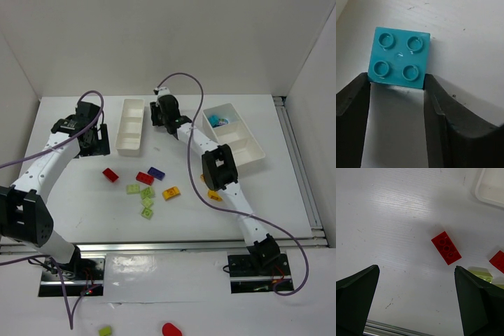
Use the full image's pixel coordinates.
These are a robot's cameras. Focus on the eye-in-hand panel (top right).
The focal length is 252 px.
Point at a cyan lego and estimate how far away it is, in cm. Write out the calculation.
Position in the image: (400, 57)
Opposite edges: (371, 53), (427, 61)
Apparent size = sqrt((427 - 371)^2 + (61 - 53)^2) = 57 px
True size: about 3.1 cm
Depth = focal length * true size / apparent size = 252 * 3.1 / 57 = 13.7 cm
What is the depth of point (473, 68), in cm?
14.6
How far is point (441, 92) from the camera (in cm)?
11.0
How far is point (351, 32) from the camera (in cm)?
15.9
